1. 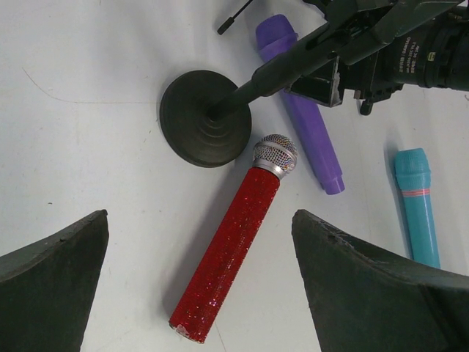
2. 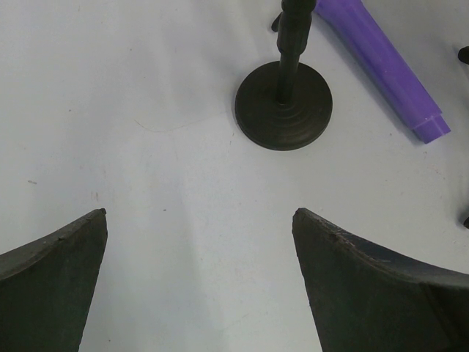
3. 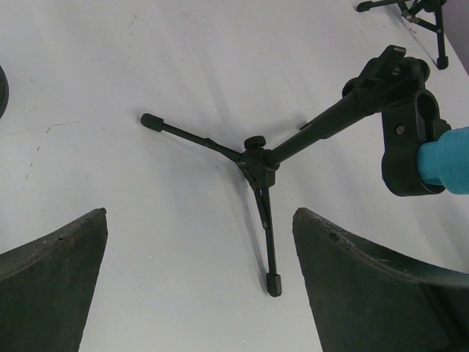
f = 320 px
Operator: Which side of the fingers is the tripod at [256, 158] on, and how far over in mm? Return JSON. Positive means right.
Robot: {"right_mm": 53}
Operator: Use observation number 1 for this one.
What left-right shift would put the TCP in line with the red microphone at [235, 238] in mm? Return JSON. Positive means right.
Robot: {"right_mm": 34}
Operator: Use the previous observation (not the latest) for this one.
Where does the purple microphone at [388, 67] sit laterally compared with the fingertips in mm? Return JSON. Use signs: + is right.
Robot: {"right_mm": 198}
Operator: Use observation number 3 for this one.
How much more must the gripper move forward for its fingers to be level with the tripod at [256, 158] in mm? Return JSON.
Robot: {"result_mm": 124}
